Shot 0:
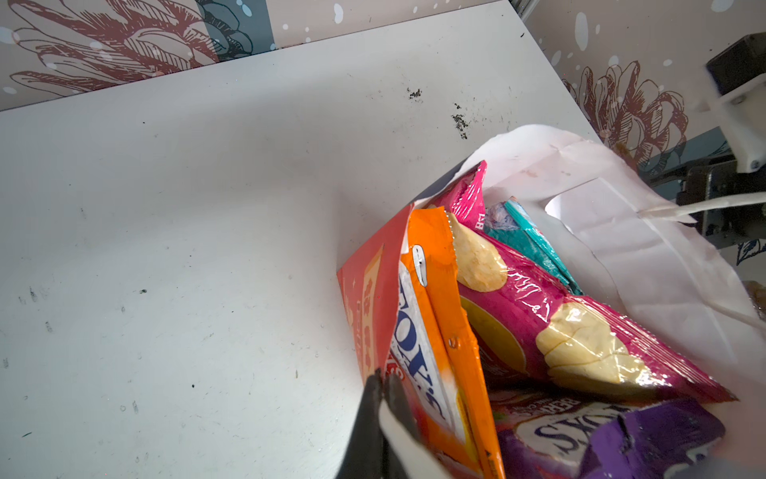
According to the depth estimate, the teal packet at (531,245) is 20 cm from the camera.
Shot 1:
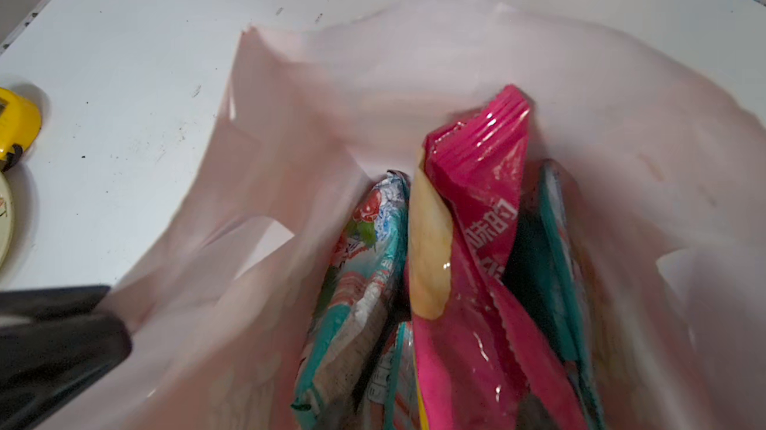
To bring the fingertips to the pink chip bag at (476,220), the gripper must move 2 cm right, 1 cm up and 6 cm forward.
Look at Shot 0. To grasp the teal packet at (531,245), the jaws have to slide right.
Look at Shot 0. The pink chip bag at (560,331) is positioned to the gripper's right.
